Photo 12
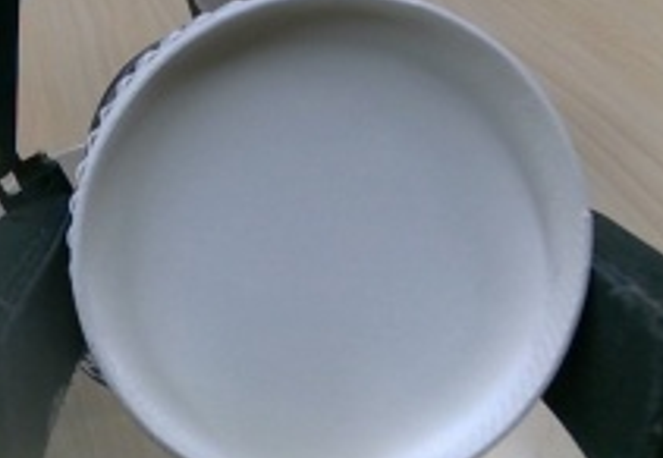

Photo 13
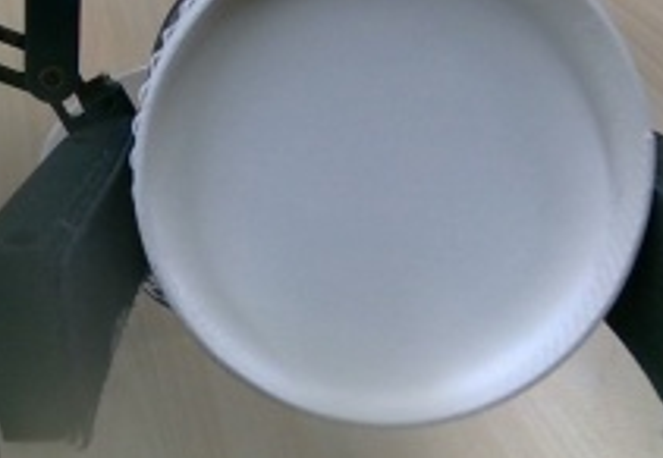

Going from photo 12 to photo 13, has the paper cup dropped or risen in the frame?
risen
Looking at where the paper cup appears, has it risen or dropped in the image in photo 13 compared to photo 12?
risen
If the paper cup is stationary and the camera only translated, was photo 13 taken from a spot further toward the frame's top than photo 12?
no
